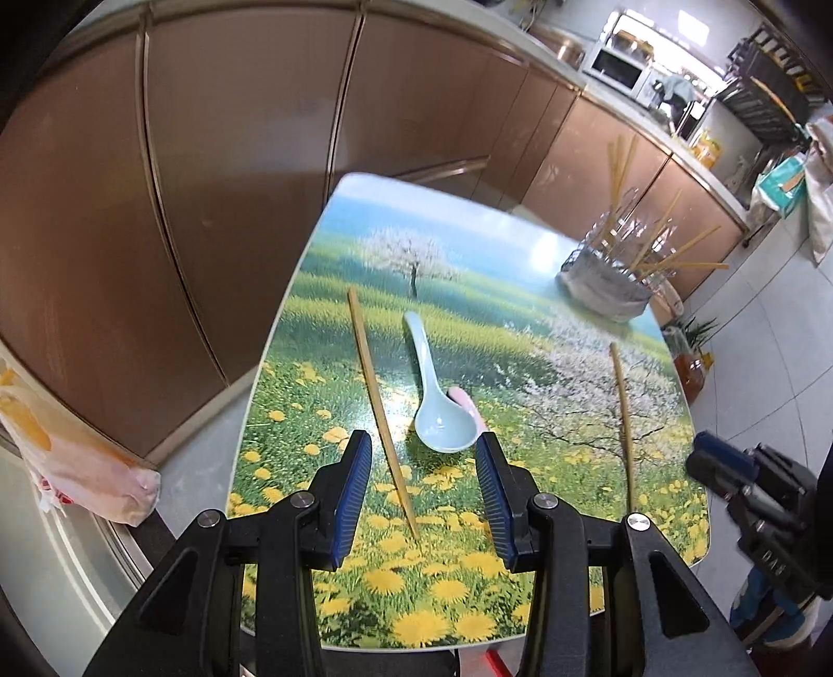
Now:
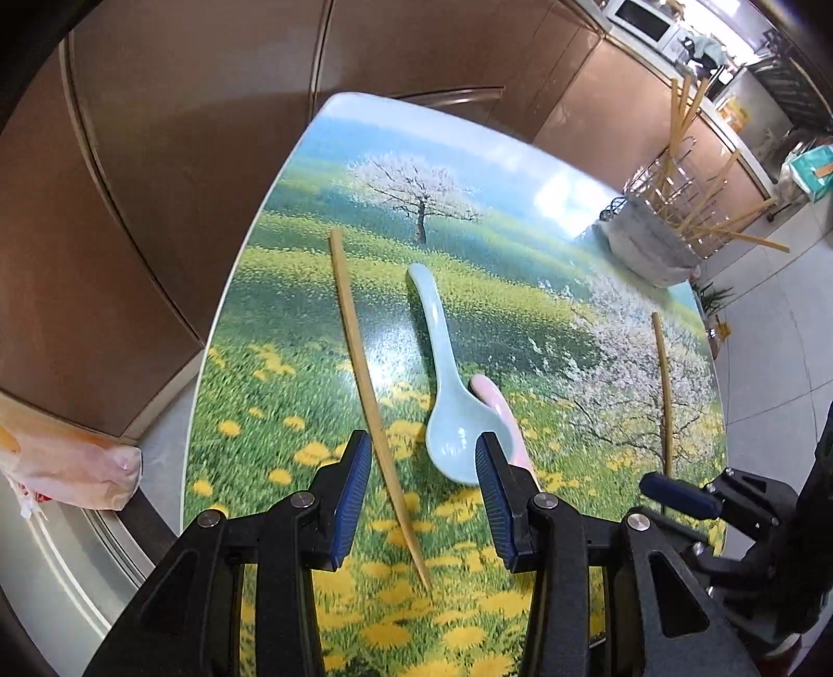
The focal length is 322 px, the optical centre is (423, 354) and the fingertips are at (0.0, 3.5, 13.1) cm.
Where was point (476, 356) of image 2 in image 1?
[452, 375]
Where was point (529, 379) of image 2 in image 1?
[494, 392]
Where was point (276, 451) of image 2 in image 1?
[310, 432]
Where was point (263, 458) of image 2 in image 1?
[300, 436]
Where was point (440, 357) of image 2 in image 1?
[426, 374]
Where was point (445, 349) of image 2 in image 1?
[429, 369]
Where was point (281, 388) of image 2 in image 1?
[315, 390]
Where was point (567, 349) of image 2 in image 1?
[526, 371]
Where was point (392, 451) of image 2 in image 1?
[391, 435]
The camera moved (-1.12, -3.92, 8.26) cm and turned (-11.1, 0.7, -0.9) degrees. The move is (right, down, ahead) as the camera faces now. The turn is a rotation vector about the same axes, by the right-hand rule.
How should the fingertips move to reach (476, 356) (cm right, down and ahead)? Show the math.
Same point in image 1: (452, 375)
Lens distortion: small
With the camera's turn undone = (452, 375) rotated by (11.1, -0.7, 0.9) degrees = (448, 313)
Shift in y = 313 - 356 = -43 px
Pixels from centre = 313 - 354 = -41 px
Depth = (focal length * move down - pixels from centre * move ahead) / shift = (322 * (-3.92) - (-41) * 8.26) / (-43) = (-1262.24 - (-338.66)) / (-43) = -923.58 / (-43) = 21.5 cm
Right of the camera = (x - centre x) * depth / focal length = (476 - 423) * 21.5 / 322 = 3.5 cm
Down from the camera = (y - centre y) * depth / focal length = (356 - 354) * 21.5 / 322 = 0.1 cm
Offset = (right, down, depth) - fingertips = (3.5, 0.1, 21.5) - (0.0, 3.5, 13.1) = (3.5, -3.4, 8.4) cm
Between the fingers? no
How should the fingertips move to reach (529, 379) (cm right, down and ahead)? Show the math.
Same point in image 1: (494, 392)
Lens distortion: small
With the camera's turn undone = (494, 392) rotated by (11.1, -0.7, 0.9) degrees = (489, 330)
Shift in y = 330 - 379 = -49 px
Pixels from centre = 330 - 354 = -24 px
Depth = (focal length * move down - pixels from centre * move ahead) / shift = (322 * (-3.92) - (-24) * 8.26) / (-49) = (-1262.24 - (-198.24)) / (-49) = -1064 / (-49) = 21.7 cm
Right of the camera ~ 7.4 cm
Down from the camera ~ 1.8 cm
Offset = (right, down, depth) - fingertips = (7.4, 1.8, 21.7) - (0.0, 3.5, 13.1) = (7.4, -1.7, 8.6) cm
Between the fingers? no
